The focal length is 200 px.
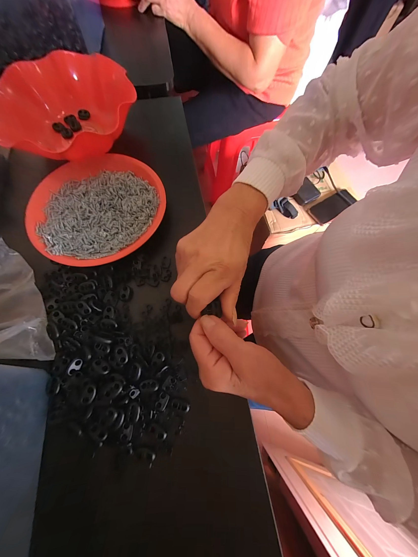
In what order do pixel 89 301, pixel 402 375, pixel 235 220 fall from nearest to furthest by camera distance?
pixel 402 375 < pixel 235 220 < pixel 89 301

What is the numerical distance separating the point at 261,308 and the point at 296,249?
0.135m

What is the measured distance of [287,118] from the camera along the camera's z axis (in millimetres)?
247

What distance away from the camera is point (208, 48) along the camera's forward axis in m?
0.572

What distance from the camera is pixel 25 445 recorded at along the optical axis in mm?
187

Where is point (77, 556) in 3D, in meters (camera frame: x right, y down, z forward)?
(-0.161, 0.341, 0.243)

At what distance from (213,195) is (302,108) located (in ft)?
3.169

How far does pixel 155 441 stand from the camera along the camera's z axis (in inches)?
8.41

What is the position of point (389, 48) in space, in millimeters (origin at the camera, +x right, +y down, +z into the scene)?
(171, -218, 188)

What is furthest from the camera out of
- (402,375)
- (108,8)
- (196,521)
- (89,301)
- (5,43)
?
(108,8)

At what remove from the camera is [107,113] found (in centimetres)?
36.9

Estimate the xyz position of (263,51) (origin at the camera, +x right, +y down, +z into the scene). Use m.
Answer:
(0.151, -0.631, 0.550)

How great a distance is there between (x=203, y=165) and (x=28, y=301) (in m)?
1.325

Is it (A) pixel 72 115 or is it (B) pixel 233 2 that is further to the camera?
(B) pixel 233 2

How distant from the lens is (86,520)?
27.7cm

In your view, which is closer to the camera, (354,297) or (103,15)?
(354,297)

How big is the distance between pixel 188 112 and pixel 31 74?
1.647 feet

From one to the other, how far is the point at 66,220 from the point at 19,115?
0.713ft

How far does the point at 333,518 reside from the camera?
1.429 feet

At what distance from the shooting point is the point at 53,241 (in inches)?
10.70

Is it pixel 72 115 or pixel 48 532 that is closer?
pixel 48 532

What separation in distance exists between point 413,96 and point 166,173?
1.285 feet

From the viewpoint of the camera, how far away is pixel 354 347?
0.172 m
